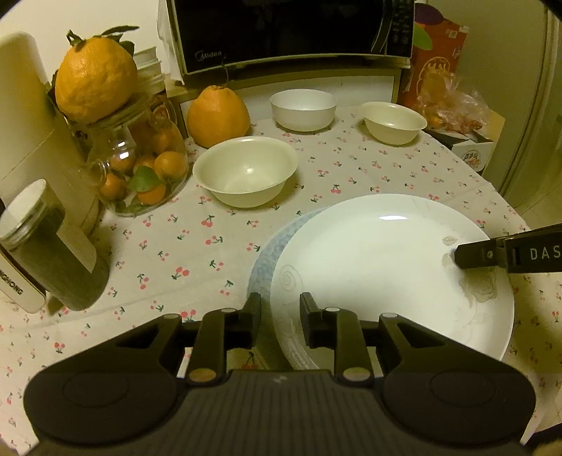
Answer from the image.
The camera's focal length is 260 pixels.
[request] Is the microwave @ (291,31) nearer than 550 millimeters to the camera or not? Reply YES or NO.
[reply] YES.
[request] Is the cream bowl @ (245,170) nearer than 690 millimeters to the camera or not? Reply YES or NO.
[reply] YES.
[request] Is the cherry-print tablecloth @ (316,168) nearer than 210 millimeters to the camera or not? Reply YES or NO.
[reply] NO.
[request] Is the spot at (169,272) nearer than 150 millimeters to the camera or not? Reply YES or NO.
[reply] NO.
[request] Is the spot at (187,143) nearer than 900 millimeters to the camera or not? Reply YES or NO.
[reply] YES.
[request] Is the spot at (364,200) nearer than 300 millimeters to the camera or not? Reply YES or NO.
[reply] YES.
